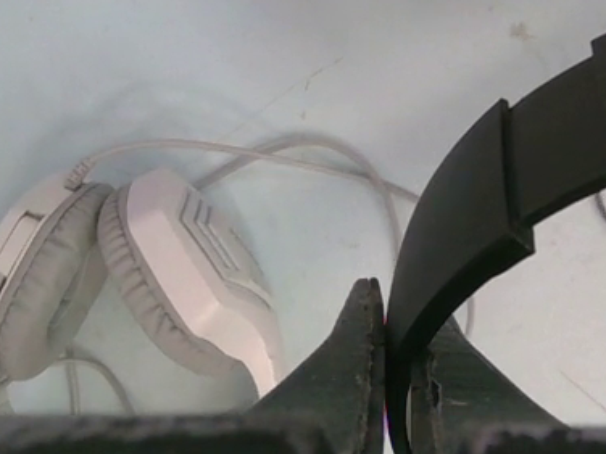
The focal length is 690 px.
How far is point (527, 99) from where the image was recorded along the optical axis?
3.47 inches

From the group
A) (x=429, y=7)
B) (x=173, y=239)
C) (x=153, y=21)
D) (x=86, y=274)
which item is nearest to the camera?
(x=173, y=239)

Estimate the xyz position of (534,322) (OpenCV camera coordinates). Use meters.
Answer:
(0.143, 0.060, 0.414)

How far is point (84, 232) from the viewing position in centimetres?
38.1

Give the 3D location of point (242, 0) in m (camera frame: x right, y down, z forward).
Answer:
(-0.037, -0.145, 0.452)

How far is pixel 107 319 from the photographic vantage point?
0.468 m

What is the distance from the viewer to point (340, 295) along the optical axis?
0.438 m

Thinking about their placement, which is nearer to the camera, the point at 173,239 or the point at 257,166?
the point at 173,239

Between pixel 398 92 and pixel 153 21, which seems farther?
pixel 153 21

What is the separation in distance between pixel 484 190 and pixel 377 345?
31 millimetres

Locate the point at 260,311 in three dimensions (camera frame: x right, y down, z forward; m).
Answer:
(-0.021, 0.046, 0.385)

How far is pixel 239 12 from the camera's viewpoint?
0.452 meters

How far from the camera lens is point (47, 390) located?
18.68 inches

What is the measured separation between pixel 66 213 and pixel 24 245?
2.5 cm

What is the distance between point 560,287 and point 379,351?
1.122 ft

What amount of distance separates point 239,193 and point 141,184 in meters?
0.081

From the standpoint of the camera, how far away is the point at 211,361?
14.99 inches

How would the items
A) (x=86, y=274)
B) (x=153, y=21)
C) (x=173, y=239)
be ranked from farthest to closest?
1. (x=153, y=21)
2. (x=86, y=274)
3. (x=173, y=239)

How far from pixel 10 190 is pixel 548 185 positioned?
0.459 m

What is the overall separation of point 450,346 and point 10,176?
43.6 centimetres

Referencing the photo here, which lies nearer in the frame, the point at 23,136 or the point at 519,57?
the point at 519,57

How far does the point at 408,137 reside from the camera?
0.430 m

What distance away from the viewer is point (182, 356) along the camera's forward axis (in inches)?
14.63
